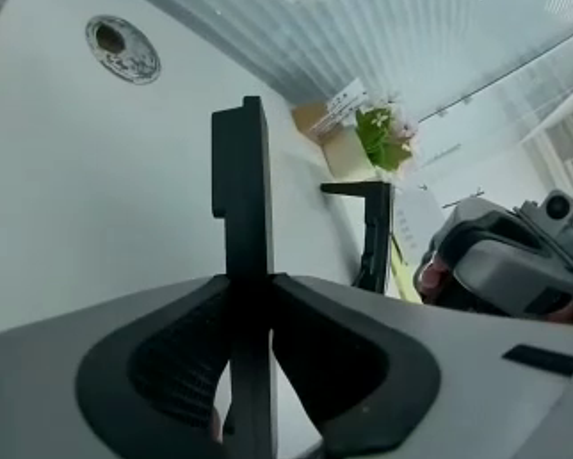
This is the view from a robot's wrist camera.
Input: How far is the spot at (241, 171) from me, looking through this camera? A rough figure will do. Say it as you would aloud.
Output: Eleven centimetres
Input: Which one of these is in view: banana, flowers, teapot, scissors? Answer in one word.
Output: Flowers
Input: What's the range from the camera to the surface at (420, 56)? A rough figure will do. Say it as you would aloud.
Output: Forty-eight centimetres
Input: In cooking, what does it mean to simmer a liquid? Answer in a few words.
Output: cook it just below boiling
Input: Who's farther from the camera here, the surface at (481, 255) or the surface at (260, 45)?
Output: The surface at (260, 45)
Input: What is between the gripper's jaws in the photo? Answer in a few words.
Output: a long black object
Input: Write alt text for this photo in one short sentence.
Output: A black gripper reaches over a white table with a flowering plant in a pale pot near the far edge.
Input: Quick one: depth of the surface at (397, 98)? A rough figure will do. Say it as you would aloud.
Output: Forty-nine centimetres
